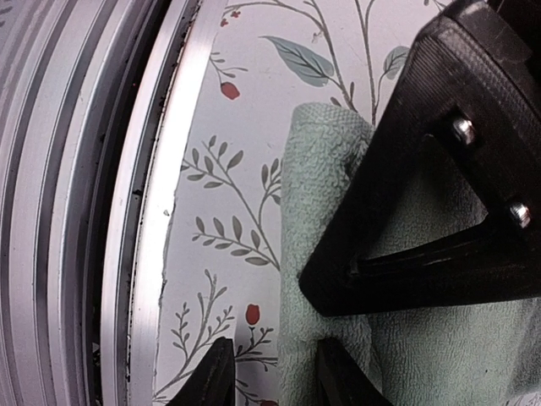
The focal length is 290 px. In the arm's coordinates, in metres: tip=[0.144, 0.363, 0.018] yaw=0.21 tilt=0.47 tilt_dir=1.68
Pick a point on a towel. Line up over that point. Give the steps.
Towel: at (468, 355)
Where the gripper would land: (275, 347)
Gap right in the image: about 0.088 m
Gap up in the image: about -0.020 m
Image right, in the arm's axes = (cos(yaw), sin(yaw)) = (cos(0.21), sin(0.21)) = (0.978, 0.208)
Image up, in the arm's axes = (-sin(yaw), cos(yaw)) = (-0.208, 0.978)
Move = gap right * image right + gap up * image up = 0.088 * (0.978, 0.208) + (-0.020) * (-0.208, 0.978) = (0.090, -0.001) m
New position = tip + move = (0.144, 0.363) + (0.090, -0.001) = (0.234, 0.362) m
Length of the move = sqrt(0.090^2 + (-0.001)^2) = 0.090 m
Lined up to begin with (within 0.02 m)? 0.090 >= 0.02, so no
